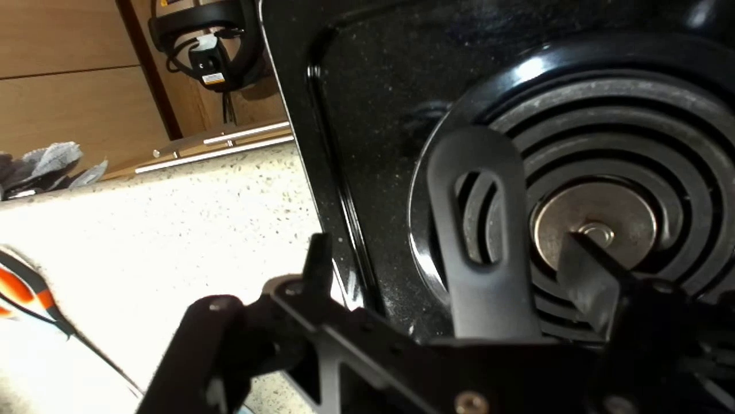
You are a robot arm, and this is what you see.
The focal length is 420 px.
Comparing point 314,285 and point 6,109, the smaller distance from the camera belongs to point 314,285.
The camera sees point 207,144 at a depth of 54cm.
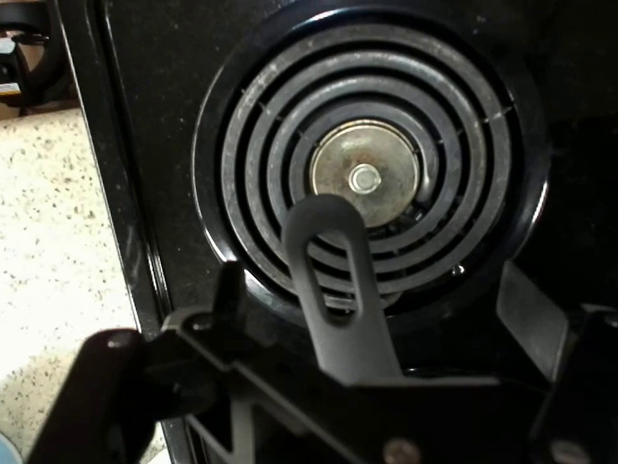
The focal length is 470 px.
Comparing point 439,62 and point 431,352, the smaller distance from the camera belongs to point 439,62.
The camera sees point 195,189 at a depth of 26cm.
